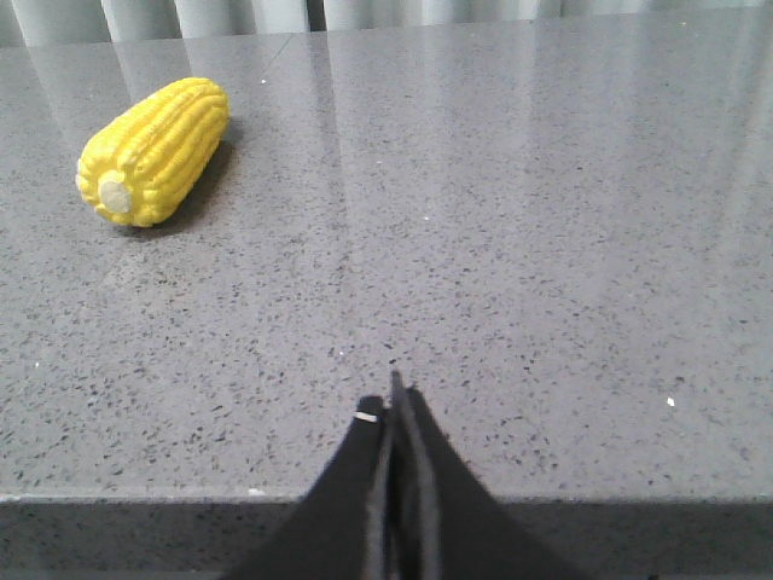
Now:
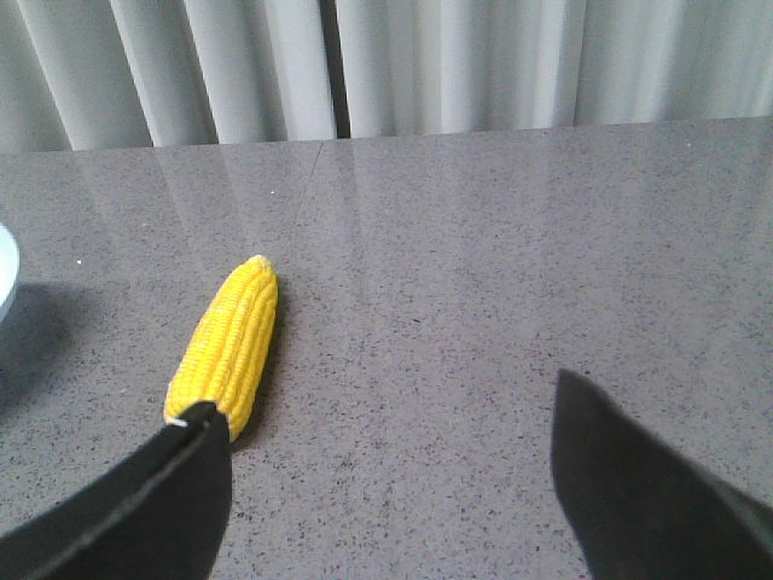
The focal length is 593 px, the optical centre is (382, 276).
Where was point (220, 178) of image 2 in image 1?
[179, 58]
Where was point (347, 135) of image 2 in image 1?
[321, 29]
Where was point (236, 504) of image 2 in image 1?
[159, 274]
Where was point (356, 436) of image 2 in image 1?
[310, 222]
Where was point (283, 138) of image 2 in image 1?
[251, 32]
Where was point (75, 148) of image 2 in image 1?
[29, 45]
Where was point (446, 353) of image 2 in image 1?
[418, 162]
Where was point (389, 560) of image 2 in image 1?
[340, 309]
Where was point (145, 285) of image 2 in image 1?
[83, 126]
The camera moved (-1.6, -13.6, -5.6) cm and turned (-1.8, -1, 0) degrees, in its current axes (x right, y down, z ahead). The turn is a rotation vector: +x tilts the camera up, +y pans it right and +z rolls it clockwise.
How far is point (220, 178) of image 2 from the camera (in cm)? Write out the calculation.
Same point in image 1: (179, 58)
Lens distortion: small
Corrected for the turn = (179, 58) rotated by (1.8, 1, 0) degrees = (188, 38)
Shift in y = 38 - 178 = -140 px
Pixels from centre = 38 - 276 = -238 px
Depth = (focal length × move down - pixels from centre × move ahead) / shift = (593 × (-13.6) - (-238) × (-5.6)) / (-140) = (-8064.8 - 1332.8) / (-140) = -9397.6 / (-140) = 67.1 cm
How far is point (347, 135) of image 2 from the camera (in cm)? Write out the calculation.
Same point in image 1: (321, 29)
Lens distortion: small
Corrected for the turn = (321, 29) rotated by (1.8, 1, 0) degrees = (331, 7)
Shift in y = 7 - 135 = -128 px
Pixels from centre = 7 - 276 = -269 px
Depth = (focal length × move down - pixels from centre × move ahead) / shift = (593 × (-13.6) - (-269) × (-5.6)) / (-128) = (-8064.8 - 1506.4) / (-128) = -9571.2 / (-128) = 74.8 cm
